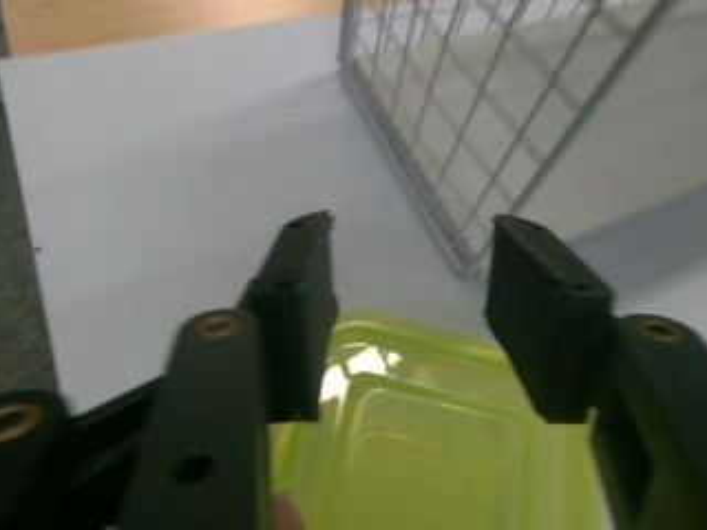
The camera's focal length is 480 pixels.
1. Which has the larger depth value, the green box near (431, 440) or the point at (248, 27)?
the point at (248, 27)
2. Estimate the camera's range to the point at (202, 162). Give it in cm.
25.8 centimetres
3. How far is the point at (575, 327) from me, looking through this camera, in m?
0.077 metres
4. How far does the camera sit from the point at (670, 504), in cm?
5.3 centimetres
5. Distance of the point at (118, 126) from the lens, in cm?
26.2 centimetres
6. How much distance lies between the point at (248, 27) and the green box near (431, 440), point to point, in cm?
27.0 centimetres
